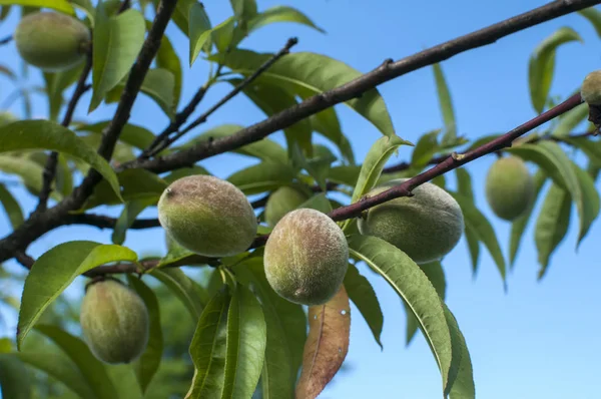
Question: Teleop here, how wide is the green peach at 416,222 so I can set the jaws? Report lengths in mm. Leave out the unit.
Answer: 40

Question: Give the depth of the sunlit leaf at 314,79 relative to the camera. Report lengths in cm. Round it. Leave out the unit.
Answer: 48

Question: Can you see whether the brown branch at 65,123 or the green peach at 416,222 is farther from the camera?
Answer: brown branch

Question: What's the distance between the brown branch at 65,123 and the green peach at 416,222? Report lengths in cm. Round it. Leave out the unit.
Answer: 22

